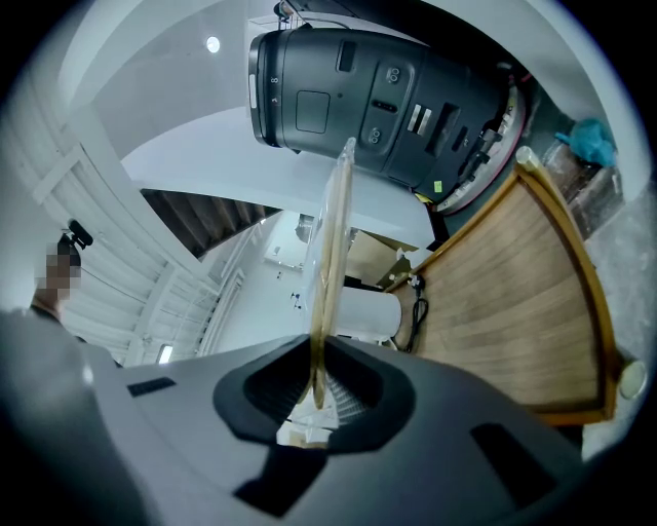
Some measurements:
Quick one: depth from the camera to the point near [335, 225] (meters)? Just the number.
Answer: 0.12
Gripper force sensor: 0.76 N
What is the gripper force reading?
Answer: 0.76 N
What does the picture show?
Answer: A fisheye view of a gripper in a white room, with a large dark case-like object, a wooden surface and a person off to the side.
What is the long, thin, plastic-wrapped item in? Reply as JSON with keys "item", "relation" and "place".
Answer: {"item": "long thin plastic-wrapped item", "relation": "in", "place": "gripper"}
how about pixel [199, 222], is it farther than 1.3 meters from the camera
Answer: yes
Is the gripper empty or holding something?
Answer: Holding something
